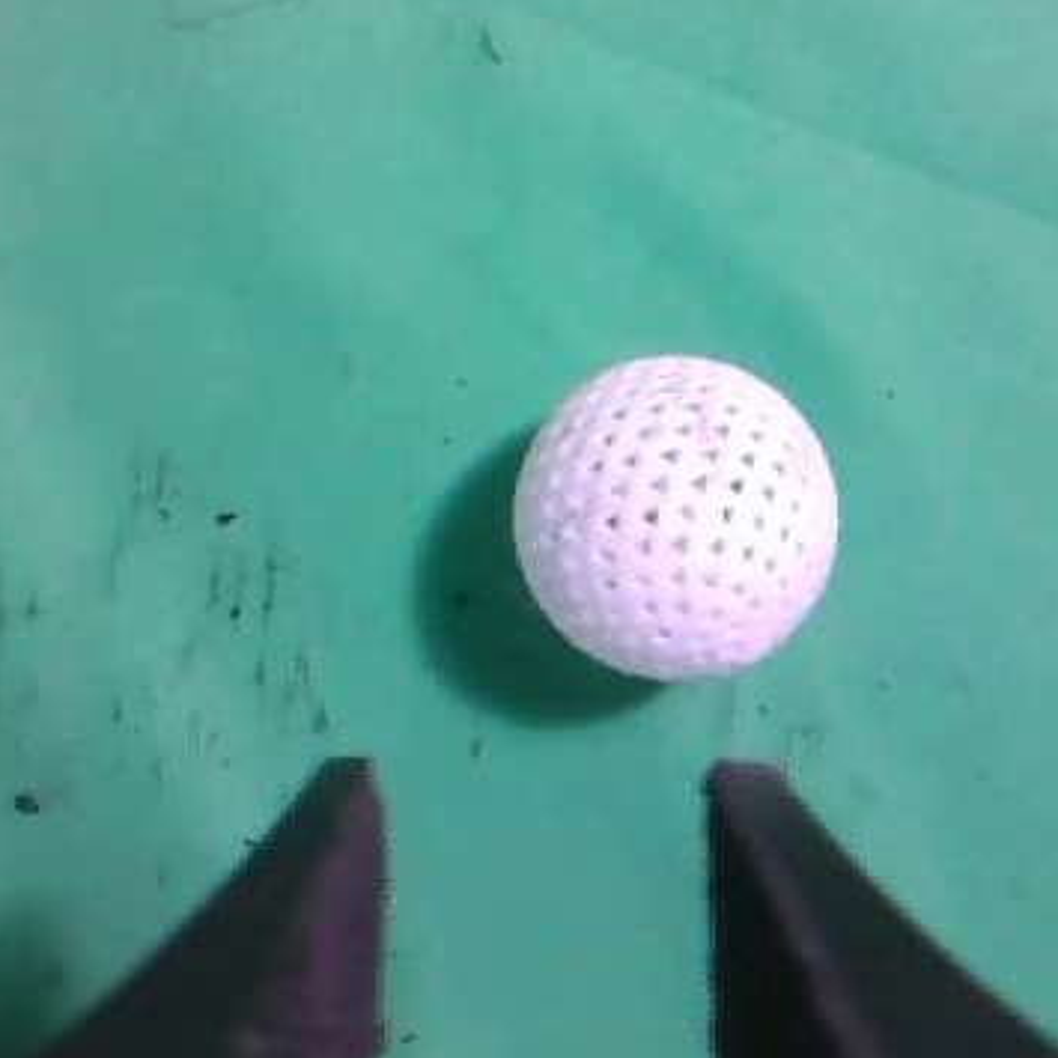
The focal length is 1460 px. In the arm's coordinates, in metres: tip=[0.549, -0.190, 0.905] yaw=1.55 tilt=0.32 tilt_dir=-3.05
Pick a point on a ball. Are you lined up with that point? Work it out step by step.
Ball: pixel (675, 520)
Spot straight below the gripper: (540, 598)
Offset right in the picture ≈ 0.016 m
Offset up in the picture ≈ 0.010 m
Picture right, in the arm's axes = (cos(yaw), sin(yaw)) = (cos(1.55), sin(1.55)) = (0.021, 1.000)
Picture up, in the arm's axes = (-sin(yaw), cos(yaw)) = (-1.000, 0.021)
Move = offset right × picture right + offset up × picture up = 0.016 × (0.021, 1.000) + 0.010 × (-1.000, 0.021) = (-0.010, 0.016) m
Target = tip + move = (0.549, -0.190) + (-0.010, 0.016) = (0.539, -0.174) m
Distance to move = √((-0.010)² + 0.016²) = 0.019 m
Lined up (within 0.02 m)? 0.019 < 0.02, so yes
